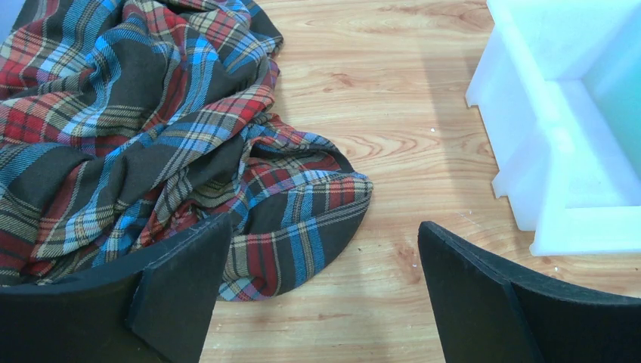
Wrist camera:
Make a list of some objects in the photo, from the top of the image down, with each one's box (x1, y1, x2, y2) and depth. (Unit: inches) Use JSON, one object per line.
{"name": "plaid cloth", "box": [0, 0, 373, 300], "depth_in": 8.2}
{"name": "white plastic bin", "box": [466, 0, 641, 256], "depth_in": 11.4}

